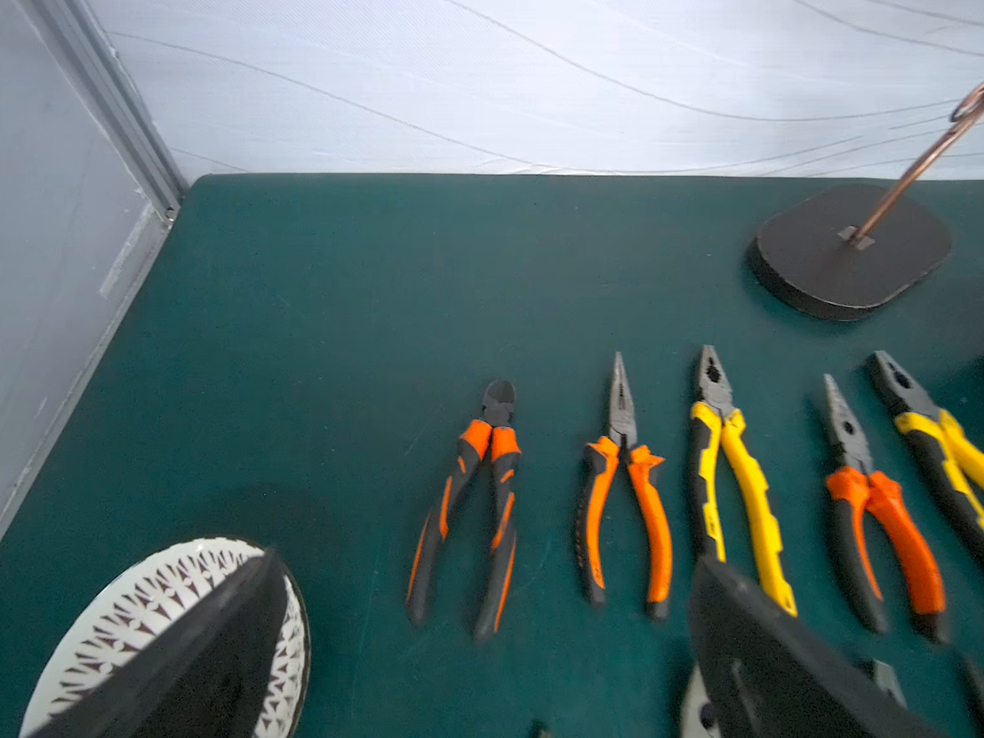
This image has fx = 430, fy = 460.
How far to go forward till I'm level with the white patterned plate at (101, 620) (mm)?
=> 65 mm.
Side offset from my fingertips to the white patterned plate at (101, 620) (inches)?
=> 7.3 in left.
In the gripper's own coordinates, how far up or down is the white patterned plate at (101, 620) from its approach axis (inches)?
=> 4.6 in down.
